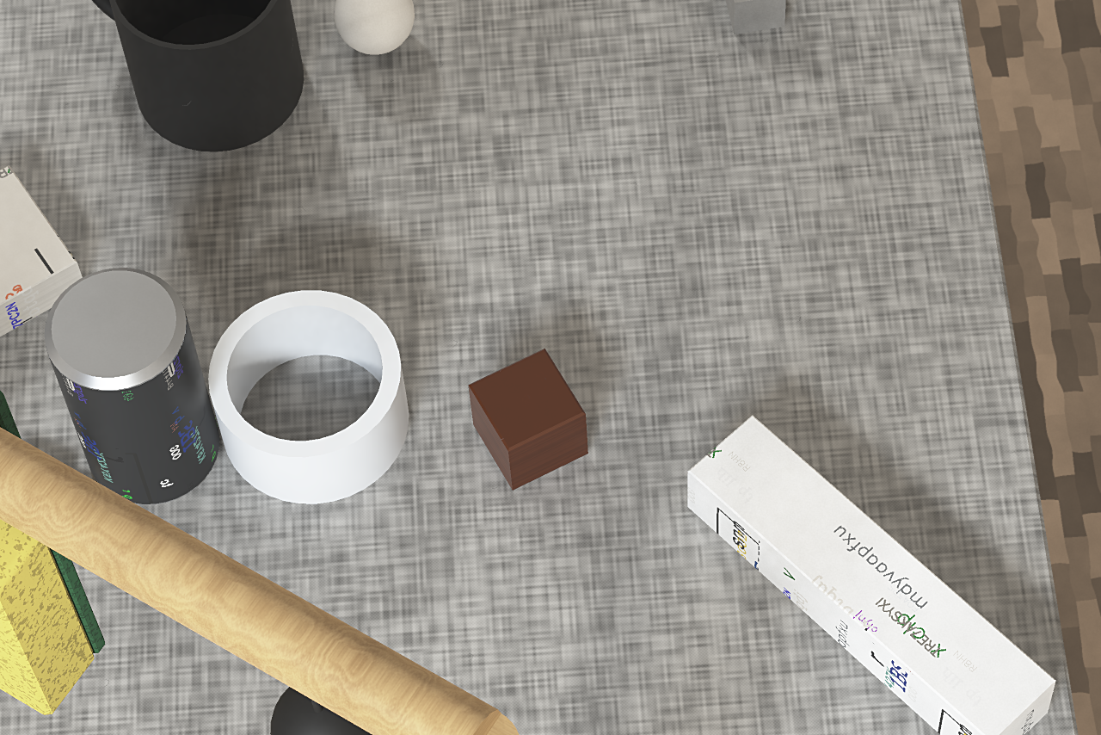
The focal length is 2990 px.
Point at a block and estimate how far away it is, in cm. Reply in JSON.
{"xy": [528, 418], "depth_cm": 143.9}
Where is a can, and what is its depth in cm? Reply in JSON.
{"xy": [133, 384], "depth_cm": 136.9}
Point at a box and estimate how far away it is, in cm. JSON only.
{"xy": [865, 588], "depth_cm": 139.1}
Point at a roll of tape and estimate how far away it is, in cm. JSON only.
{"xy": [285, 341], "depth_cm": 149.4}
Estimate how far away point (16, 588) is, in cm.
103.7
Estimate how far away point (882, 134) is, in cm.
156.5
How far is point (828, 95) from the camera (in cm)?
157.8
